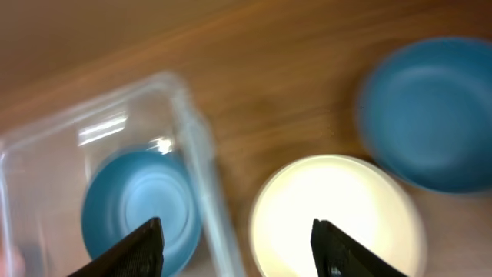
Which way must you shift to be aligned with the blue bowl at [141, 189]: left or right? Left.
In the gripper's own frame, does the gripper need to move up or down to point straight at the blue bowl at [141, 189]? Down.
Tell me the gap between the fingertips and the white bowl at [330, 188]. 29.7 centimeters.
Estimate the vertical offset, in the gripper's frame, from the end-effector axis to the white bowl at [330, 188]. 14.5 centimeters down.
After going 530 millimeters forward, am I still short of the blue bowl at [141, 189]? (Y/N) N.
